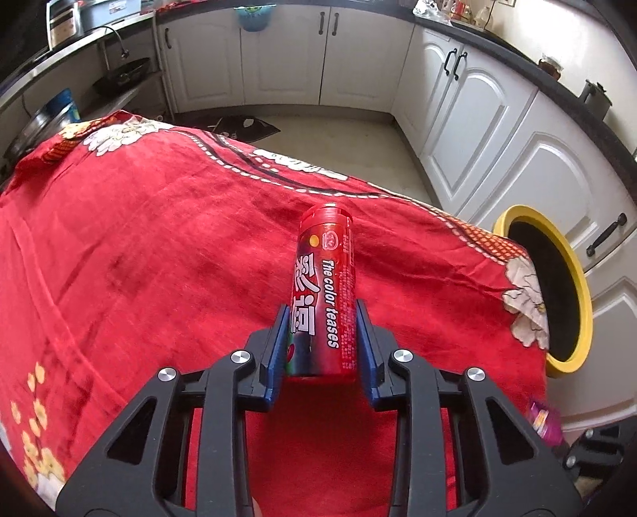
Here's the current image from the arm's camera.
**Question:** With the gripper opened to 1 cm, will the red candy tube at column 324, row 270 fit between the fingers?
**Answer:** No

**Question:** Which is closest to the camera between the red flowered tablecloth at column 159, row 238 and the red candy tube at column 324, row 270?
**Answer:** The red candy tube

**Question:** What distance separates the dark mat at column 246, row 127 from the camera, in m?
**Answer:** Approximately 1.141 m

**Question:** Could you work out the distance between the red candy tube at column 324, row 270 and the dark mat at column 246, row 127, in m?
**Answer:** Approximately 1.294 m

